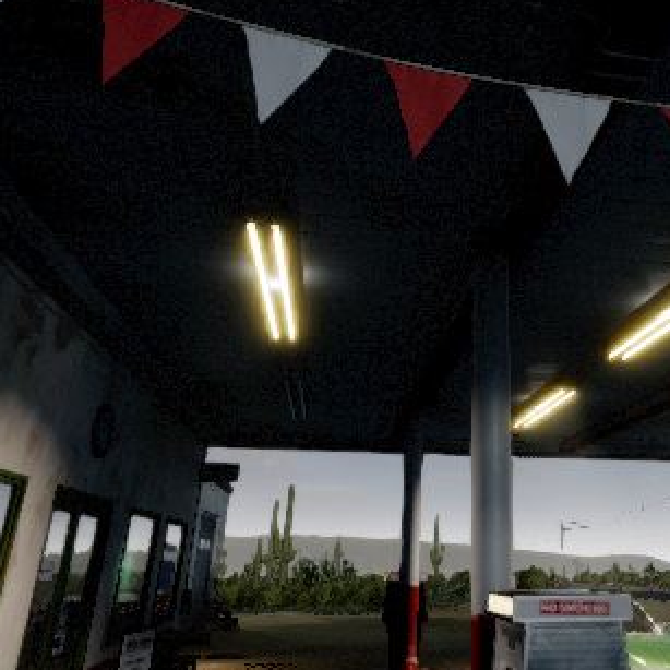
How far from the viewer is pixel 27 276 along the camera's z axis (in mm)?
6179

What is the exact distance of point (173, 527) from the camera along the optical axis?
12955 millimetres

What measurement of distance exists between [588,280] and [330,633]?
64.8 feet

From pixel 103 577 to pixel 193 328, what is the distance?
3145mm

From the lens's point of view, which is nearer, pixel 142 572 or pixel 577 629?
pixel 577 629

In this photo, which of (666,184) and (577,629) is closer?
(577,629)

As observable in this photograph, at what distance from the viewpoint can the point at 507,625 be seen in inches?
156

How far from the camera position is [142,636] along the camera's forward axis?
9510 mm

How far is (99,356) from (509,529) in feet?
16.7

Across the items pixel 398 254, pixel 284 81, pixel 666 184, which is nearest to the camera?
pixel 284 81

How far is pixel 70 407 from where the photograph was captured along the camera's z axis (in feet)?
24.5

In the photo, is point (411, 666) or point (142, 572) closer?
point (411, 666)

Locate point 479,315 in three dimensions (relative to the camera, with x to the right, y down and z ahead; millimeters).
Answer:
(1093, -154, 5122)

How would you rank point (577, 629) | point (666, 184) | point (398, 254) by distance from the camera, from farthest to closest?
point (398, 254)
point (666, 184)
point (577, 629)

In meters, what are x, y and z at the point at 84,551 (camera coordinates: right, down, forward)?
(-2.63, 2.31, 8.65)

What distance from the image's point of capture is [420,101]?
237cm

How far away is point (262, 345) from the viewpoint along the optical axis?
29.1 ft

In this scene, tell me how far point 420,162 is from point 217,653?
15.6 m

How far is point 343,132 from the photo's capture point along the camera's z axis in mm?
4228

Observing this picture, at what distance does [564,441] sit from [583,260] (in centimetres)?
964

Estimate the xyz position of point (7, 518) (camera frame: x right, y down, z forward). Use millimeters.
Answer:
(-2543, 1430, 6462)

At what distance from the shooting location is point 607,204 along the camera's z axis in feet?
15.5

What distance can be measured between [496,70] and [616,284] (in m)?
3.34
